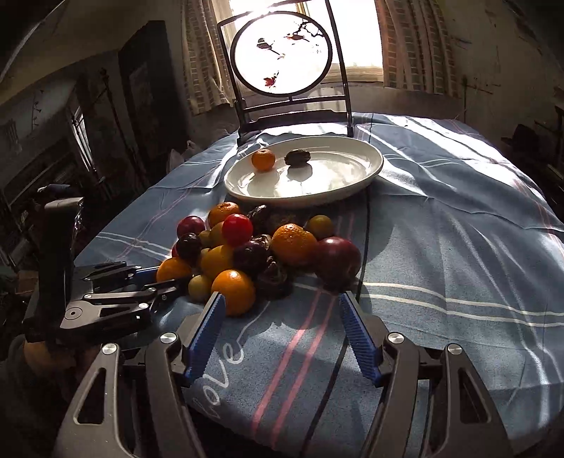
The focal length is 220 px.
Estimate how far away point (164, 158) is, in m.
1.620
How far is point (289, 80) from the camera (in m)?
0.519
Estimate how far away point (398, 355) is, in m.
0.063
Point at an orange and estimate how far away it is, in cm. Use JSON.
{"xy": [173, 270], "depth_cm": 19.5}
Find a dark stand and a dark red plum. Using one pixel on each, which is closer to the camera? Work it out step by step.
Dark stand: at (282, 53), depth ≈ 45.9 cm
Dark red plum: at (338, 259), depth ≈ 16.0 cm
Comparison: 16.0 < 45.9
Closer to the camera: dark red plum
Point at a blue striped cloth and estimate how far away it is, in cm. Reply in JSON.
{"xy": [458, 229], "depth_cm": 18.6}
